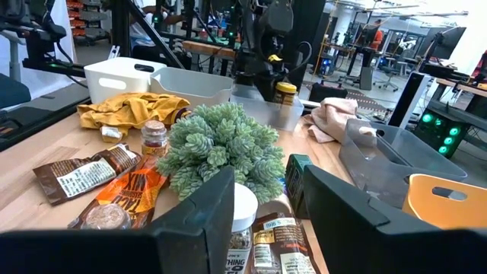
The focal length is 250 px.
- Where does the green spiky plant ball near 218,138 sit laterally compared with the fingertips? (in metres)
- left 0.035 m
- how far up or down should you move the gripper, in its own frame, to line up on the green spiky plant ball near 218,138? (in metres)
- down 0.036 m
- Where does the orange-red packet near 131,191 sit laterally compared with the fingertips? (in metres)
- left 0.153 m
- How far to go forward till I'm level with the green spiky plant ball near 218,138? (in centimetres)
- approx. 14.7 cm
